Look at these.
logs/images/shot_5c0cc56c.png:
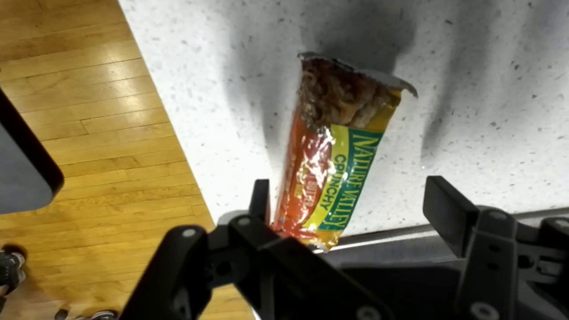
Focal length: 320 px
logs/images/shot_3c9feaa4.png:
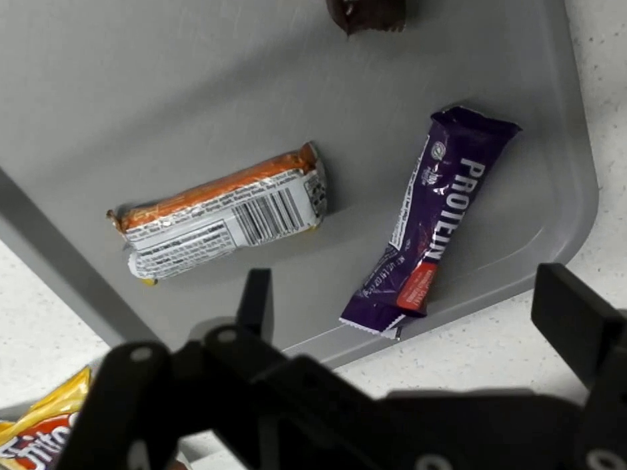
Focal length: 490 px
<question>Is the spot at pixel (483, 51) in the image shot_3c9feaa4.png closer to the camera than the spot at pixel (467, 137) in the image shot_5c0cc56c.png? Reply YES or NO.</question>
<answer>NO</answer>
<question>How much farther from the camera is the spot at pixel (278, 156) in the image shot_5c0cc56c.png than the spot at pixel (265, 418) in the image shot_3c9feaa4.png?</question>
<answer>8.7 cm</answer>
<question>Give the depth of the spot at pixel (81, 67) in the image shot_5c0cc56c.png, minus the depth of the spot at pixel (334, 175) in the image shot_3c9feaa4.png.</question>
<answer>77.4 cm</answer>
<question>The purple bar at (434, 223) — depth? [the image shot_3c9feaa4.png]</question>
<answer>26.4 cm</answer>
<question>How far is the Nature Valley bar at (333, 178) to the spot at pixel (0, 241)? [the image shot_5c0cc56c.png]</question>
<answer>201.5 cm</answer>
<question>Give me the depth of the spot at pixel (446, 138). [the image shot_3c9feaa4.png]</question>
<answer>25.2 cm</answer>
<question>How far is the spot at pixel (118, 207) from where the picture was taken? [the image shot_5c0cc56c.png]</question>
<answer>142.4 cm</answer>
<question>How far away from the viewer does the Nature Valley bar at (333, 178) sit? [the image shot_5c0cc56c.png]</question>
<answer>15.8 cm</answer>
